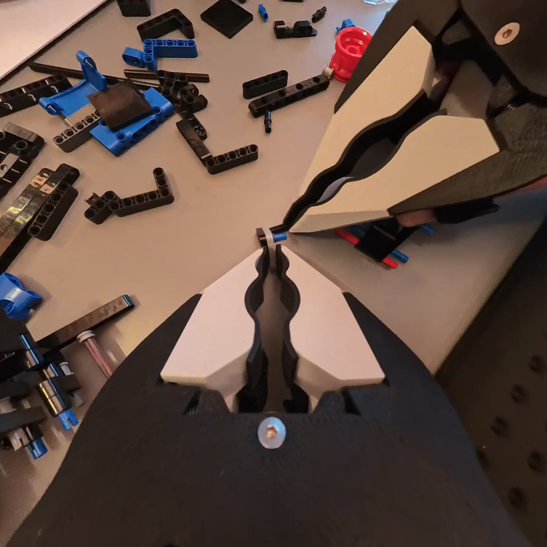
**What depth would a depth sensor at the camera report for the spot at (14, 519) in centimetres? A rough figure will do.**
11 cm

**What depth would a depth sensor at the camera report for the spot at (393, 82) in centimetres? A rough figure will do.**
10 cm

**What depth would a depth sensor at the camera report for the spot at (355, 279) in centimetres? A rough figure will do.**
16 cm

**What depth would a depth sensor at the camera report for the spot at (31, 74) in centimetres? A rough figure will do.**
17 cm

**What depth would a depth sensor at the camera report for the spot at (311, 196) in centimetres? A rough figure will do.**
14 cm

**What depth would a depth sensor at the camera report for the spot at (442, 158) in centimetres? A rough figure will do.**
9 cm

